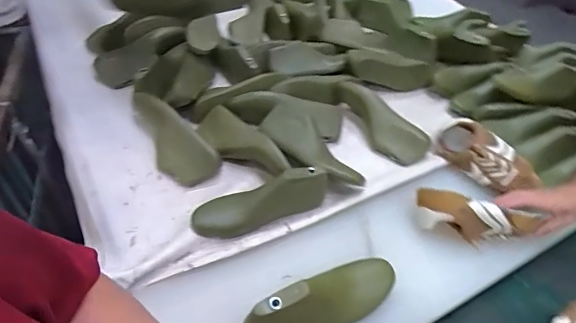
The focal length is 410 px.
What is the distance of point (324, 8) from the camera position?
48.96 inches

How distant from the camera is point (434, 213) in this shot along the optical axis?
70.9cm

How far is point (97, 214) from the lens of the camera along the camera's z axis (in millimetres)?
687

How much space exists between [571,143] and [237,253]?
720 millimetres

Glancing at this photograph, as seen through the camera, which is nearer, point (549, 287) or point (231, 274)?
point (231, 274)

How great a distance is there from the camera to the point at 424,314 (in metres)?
0.646

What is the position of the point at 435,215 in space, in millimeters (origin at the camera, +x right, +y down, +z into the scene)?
(257, 95, 710)

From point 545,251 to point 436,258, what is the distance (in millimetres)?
242

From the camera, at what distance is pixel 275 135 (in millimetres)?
837

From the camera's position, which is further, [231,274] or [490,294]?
[490,294]

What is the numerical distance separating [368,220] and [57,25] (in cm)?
92.9

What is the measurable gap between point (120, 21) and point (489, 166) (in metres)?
0.831

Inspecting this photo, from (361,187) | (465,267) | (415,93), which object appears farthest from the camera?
(415,93)

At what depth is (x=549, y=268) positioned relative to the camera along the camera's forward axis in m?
0.760

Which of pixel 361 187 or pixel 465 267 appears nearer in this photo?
pixel 465 267

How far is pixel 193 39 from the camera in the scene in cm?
110.7

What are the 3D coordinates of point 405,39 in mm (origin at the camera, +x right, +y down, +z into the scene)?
(315, -328, 1092)

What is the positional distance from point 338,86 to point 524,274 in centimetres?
52.4

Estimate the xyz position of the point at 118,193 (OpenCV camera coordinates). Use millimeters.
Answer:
(-295, 56, 709)

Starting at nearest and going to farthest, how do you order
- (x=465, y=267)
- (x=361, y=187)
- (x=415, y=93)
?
(x=465, y=267) → (x=361, y=187) → (x=415, y=93)

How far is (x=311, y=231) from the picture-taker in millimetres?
700

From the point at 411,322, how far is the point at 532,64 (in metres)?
0.908

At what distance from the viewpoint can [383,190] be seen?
78.5 cm
